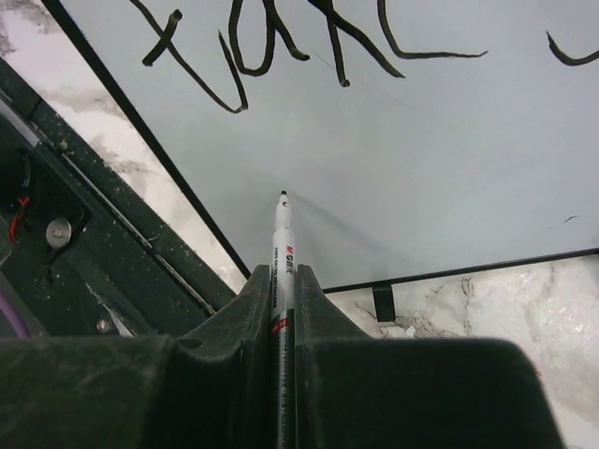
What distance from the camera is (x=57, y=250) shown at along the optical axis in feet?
1.165

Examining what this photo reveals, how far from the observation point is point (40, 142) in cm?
37.7

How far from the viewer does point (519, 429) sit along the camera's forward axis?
31mm

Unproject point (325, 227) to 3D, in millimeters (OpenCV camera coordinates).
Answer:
(14, 1, 217)

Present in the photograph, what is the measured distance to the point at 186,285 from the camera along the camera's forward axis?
12.47 inches

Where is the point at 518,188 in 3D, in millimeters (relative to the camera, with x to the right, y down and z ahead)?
(113, -20, 191)

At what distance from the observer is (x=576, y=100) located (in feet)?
0.509

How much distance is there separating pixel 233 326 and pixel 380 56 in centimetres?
11.8

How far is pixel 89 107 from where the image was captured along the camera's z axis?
1.204 ft

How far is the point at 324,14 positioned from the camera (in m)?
0.134

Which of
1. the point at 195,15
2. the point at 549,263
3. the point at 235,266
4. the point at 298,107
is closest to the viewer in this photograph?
the point at 195,15

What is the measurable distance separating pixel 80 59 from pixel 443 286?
0.412 meters

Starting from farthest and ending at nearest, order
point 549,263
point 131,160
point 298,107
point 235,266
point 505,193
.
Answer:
1. point 131,160
2. point 235,266
3. point 549,263
4. point 505,193
5. point 298,107

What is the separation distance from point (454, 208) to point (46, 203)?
0.377 m

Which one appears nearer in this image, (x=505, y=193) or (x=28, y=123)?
(x=505, y=193)

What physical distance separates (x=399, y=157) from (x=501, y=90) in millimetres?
51

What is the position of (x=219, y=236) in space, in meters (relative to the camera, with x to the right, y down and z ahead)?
(-0.050, 0.006, 0.224)

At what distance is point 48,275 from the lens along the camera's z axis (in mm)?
354

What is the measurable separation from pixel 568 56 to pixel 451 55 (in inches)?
1.80

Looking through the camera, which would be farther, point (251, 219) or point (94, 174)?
point (94, 174)

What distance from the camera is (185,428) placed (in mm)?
39

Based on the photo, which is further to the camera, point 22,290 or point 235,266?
point 22,290

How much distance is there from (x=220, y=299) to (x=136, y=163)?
0.154 m
